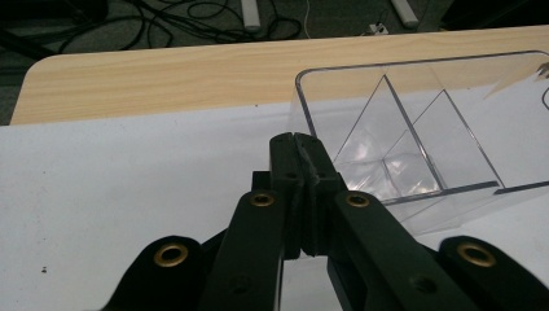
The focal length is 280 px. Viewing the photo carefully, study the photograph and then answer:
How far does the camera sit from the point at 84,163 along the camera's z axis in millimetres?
200

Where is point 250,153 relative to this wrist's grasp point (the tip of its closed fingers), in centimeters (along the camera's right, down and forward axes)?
(-2.8, -0.4, 10.2)

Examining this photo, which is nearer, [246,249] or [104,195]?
[246,249]

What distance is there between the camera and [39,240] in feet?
0.570

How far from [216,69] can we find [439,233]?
0.236 meters

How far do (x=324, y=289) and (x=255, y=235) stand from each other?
0.429ft

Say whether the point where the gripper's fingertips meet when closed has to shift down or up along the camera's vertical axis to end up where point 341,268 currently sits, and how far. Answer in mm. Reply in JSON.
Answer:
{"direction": "down", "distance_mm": 29}

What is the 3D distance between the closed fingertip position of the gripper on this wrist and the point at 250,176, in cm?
9.7

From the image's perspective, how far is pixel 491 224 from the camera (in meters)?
0.199

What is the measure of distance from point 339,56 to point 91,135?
243 millimetres

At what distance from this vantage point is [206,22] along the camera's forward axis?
1242 mm

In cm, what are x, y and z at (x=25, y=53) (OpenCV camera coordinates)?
(-84.1, -34.4, 94.2)

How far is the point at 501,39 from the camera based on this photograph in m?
0.332

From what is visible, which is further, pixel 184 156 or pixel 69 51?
pixel 69 51

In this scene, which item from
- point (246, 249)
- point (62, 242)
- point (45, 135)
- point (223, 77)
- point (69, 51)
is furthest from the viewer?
point (69, 51)

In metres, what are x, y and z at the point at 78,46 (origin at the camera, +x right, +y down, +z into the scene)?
(-0.788, -0.440, 1.119)

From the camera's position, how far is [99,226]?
0.180 metres

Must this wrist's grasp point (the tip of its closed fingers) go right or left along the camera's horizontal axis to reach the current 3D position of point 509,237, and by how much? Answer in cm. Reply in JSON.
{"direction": "right", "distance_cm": 15.5}

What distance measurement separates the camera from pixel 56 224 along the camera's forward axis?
179 mm

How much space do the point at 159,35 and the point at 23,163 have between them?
3.781 ft

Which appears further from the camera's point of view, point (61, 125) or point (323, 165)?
point (61, 125)

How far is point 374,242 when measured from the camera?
0.198 feet

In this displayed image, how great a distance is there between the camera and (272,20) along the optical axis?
50.60 inches

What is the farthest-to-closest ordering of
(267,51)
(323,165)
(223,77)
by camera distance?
1. (267,51)
2. (223,77)
3. (323,165)

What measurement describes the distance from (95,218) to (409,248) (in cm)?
19.2

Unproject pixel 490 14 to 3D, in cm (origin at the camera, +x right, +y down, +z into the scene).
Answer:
(86.1, -56.2, 111.3)

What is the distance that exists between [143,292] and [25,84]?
0.300m
